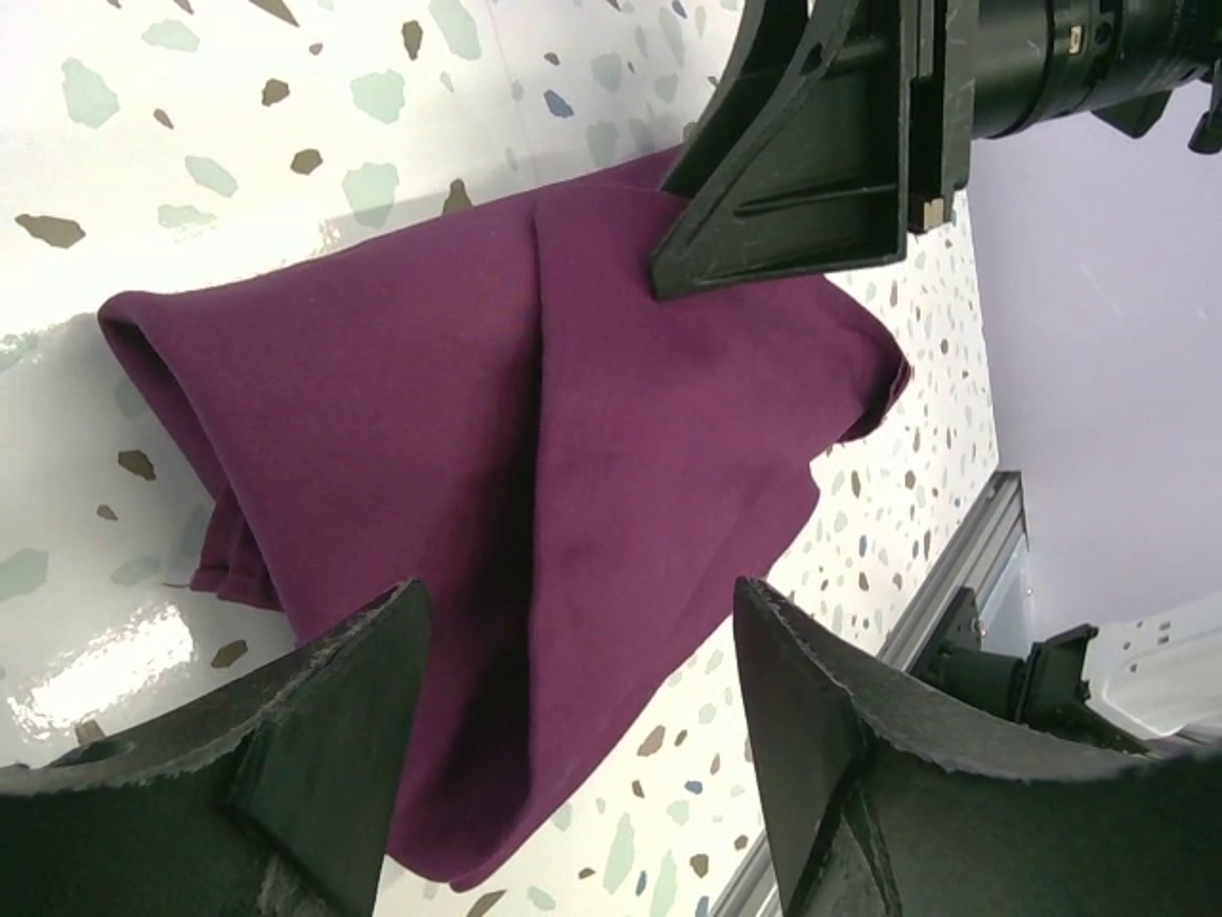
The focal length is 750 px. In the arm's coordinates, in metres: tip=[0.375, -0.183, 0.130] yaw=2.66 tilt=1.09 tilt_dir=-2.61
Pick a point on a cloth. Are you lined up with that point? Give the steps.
Cloth: at (461, 402)
Spot straight below the gripper: (409, 558)
Offset right in the picture ≈ 0.016 m
Offset up in the picture ≈ 0.042 m
Picture right, in the arm's axes = (cos(yaw), sin(yaw)) = (cos(2.66), sin(2.66)) = (-0.886, 0.463)
Picture up, in the arm's axes = (-sin(yaw), cos(yaw)) = (-0.463, -0.886)
Move = offset right × picture right + offset up × picture up = 0.016 × (-0.886, 0.463) + 0.042 × (-0.463, -0.886) = (-0.034, -0.030) m
New position = tip + move = (0.375, -0.183) + (-0.034, -0.030) = (0.341, -0.213) m
Length of the move = √((-0.034)² + (-0.030)²) = 0.045 m
Lined up (within 0.02 m)? 0.045 ≥ 0.02, so no
